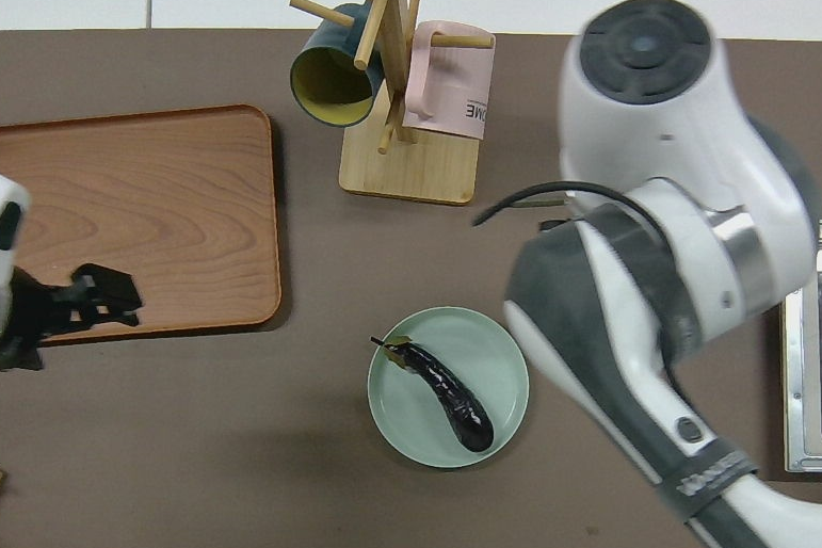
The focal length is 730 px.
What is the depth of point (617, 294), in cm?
38.3
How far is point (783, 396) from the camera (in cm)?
82.9
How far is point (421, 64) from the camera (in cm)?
66.2
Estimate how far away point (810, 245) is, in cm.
38.5
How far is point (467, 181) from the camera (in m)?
0.86
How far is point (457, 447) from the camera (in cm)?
84.0
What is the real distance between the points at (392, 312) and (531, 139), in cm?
26.9
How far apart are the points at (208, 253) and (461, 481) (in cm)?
39.7
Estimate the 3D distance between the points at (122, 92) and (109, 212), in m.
0.15
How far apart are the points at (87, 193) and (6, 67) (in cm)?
19.0
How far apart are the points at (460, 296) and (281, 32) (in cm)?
38.9
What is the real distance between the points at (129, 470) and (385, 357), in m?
0.32
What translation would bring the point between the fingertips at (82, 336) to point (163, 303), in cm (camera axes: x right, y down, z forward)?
-1.9, -4.8, 21.7
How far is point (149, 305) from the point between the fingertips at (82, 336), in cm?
22.5
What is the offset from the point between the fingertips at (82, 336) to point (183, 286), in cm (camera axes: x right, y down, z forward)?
0.4, -6.8, 22.0
